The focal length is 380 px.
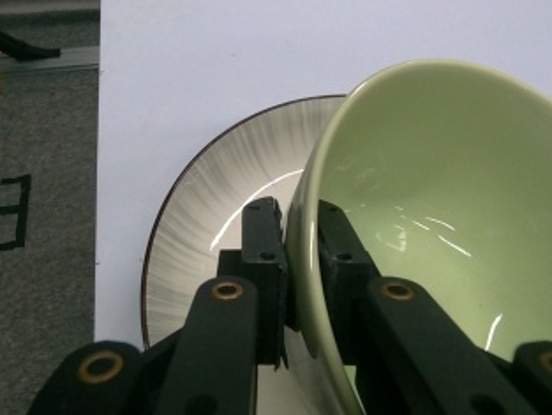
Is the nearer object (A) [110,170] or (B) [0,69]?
(A) [110,170]

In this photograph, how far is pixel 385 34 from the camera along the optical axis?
10.43 inches

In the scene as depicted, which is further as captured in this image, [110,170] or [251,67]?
[251,67]

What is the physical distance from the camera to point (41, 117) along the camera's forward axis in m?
0.922

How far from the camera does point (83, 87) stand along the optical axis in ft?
3.244

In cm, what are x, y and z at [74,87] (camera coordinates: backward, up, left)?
(-98.5, 32.3, 54.0)

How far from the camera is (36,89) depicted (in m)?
0.967

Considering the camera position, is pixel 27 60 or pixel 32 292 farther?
pixel 27 60

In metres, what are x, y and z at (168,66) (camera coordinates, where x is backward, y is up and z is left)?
(-0.227, 0.086, 0.065)

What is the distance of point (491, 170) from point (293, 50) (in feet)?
0.542

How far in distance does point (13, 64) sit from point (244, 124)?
1.158 metres

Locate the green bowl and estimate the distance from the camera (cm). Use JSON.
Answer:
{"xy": [477, 200], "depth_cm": 12.6}

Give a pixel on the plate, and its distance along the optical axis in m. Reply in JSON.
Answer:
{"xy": [221, 209], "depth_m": 0.166}

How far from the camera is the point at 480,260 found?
134mm

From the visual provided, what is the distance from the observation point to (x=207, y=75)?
226mm

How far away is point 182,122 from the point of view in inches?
8.08

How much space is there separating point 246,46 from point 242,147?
4.13 inches

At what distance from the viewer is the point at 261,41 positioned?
24.7 cm

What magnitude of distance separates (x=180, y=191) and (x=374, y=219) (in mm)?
74
